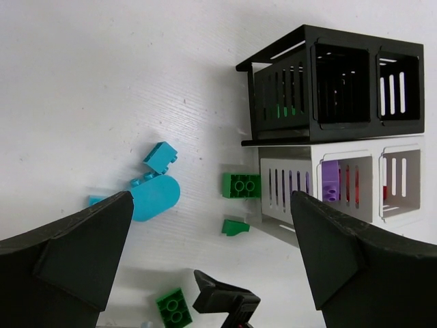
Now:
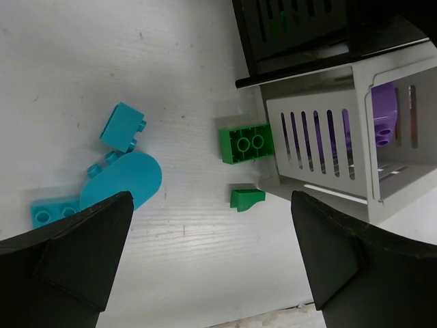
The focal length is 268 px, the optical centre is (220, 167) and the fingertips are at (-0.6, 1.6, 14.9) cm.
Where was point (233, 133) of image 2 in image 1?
[234, 176]
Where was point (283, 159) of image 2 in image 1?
[266, 202]
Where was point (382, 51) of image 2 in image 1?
[331, 141]
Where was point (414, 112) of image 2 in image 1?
[357, 183]
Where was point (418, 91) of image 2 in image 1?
[359, 170]
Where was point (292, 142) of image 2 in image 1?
[274, 190]
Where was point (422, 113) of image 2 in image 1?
[361, 185]
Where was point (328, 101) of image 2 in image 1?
[298, 165]
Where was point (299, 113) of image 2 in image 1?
[280, 171]
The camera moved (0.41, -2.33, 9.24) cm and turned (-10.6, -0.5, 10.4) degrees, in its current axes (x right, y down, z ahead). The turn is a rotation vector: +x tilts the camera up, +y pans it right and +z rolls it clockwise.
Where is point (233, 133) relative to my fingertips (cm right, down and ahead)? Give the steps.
In image 1: (234, 176)
Lens distortion: small, but the point shifts too little to triangulate reliably
Depth ≈ 24.9 cm
Right of the camera = (x − centre x) × depth ÷ focal length = (233 − 220) × 24.9 ÷ 268 = 1.2 cm
Down from the camera = (y − centre y) × depth ÷ focal length = (133 − 167) × 24.9 ÷ 268 = -3.2 cm
Offset = (right, down, depth) − fingertips = (1.2, -3.2, 24.9) − (-0.6, 1.6, 14.9) = (1.8, -4.8, 10.0) cm
Would the fingertips close on that exact spot? no
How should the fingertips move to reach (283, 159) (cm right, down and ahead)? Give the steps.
In image 1: (266, 202)
Lens distortion: small
Without the rotation = (266, 202) rotated by (10.6, 0.5, -10.4) degrees = (269, 143)
Shift in y = 143 − 159 = -16 px
Pixels from centre = 143 − 167 = -24 px
Depth = (focal length × move down − pixels from centre × move ahead) ÷ shift = (268 × (-2.33) − (-24) × 9.24) ÷ (-16) = (-624.44 − (-221.76)) ÷ (-16) = -402.68 ÷ (-16) = 25.2 cm
Right of the camera = (x − centre x) × depth ÷ focal length = (283 − 220) × 25.2 ÷ 268 = 5.9 cm
Down from the camera = (y − centre y) × depth ÷ focal length = (159 − 167) × 25.2 ÷ 268 = -0.8 cm
Offset = (right, down, depth) − fingertips = (5.9, -0.8, 25.2) − (-0.6, 1.6, 14.9) = (6.5, -2.4, 10.3) cm
Would the fingertips close on that exact spot? no
